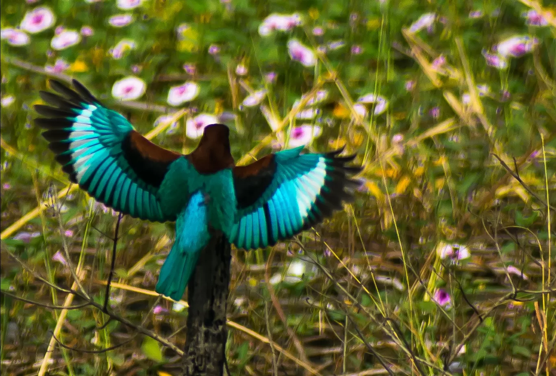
The camera is separated from the bird by 1.3 meters.
